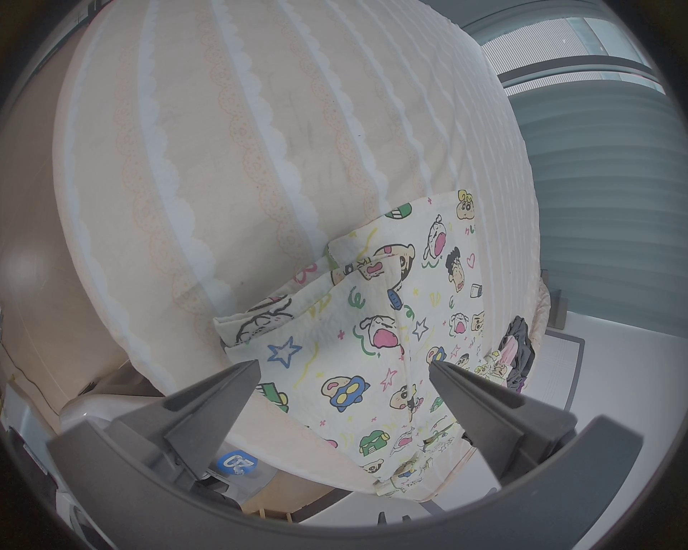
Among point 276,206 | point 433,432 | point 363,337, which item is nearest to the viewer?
point 276,206

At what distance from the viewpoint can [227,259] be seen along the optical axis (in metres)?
0.107

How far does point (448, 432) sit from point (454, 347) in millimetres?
285

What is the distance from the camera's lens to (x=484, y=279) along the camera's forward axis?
30.6cm

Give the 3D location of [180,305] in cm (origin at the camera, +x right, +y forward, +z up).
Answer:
(-10.3, 9.4, -1.9)

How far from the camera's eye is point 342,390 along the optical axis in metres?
0.155

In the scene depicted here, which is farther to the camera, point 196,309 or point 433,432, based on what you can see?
point 433,432

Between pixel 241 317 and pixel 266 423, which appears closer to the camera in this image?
pixel 241 317

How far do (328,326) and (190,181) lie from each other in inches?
5.41

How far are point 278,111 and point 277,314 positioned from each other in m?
0.149

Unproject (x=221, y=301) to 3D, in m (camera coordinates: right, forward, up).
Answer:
(-0.079, 0.107, -0.017)

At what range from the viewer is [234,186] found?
0.103 m

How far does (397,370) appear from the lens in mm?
187

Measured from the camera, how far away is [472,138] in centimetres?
25.6

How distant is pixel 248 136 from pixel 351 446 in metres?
0.322

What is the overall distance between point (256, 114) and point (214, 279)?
0.122 metres

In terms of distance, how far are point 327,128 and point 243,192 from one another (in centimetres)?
8.8

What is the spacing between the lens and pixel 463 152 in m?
0.236

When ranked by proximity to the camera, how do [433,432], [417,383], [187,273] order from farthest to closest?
[433,432], [417,383], [187,273]

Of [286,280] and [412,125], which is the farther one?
[412,125]

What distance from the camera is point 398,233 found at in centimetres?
17.2

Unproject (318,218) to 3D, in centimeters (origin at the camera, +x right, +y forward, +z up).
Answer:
(-1.9, 13.5, 4.2)

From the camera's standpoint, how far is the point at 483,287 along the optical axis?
1.005 feet
